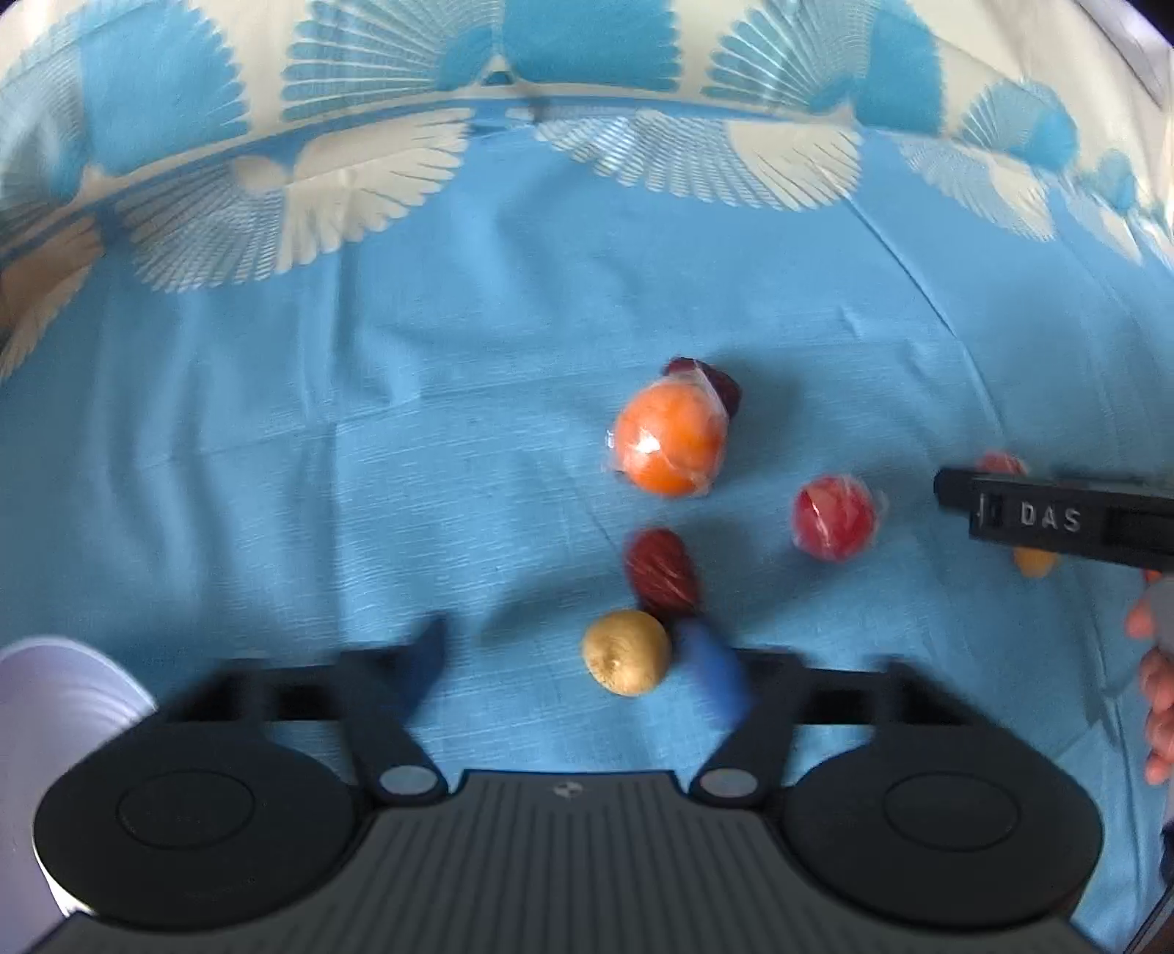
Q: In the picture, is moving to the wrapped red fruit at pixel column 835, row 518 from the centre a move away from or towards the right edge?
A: Towards
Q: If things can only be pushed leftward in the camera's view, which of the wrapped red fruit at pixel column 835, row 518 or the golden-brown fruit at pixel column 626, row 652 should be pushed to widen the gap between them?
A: The golden-brown fruit
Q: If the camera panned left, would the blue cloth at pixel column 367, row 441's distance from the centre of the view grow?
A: No
